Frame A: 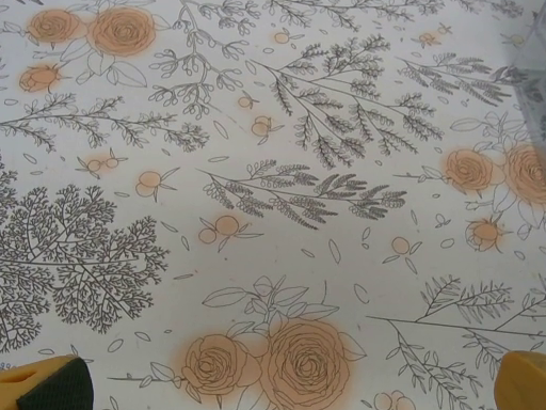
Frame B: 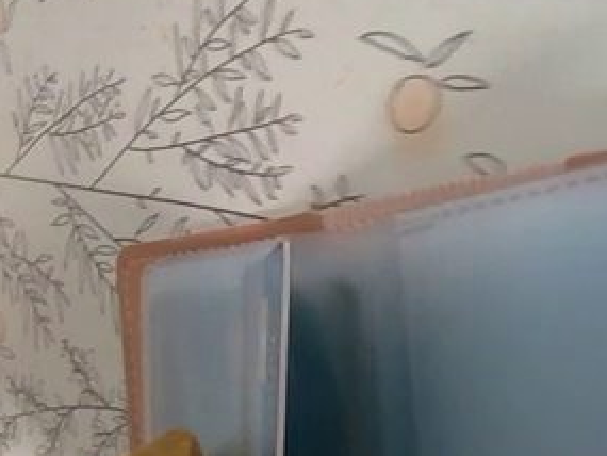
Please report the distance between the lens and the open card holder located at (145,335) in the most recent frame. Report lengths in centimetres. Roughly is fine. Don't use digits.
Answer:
seventeen centimetres
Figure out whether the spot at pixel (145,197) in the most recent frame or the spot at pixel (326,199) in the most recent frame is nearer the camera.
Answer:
the spot at pixel (326,199) in the most recent frame
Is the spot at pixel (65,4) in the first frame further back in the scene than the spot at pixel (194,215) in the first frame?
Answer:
yes
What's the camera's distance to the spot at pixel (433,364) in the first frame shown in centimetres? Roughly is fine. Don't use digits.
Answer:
nineteen centimetres
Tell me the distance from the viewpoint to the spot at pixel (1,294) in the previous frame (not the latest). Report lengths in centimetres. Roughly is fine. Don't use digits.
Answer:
nineteen centimetres
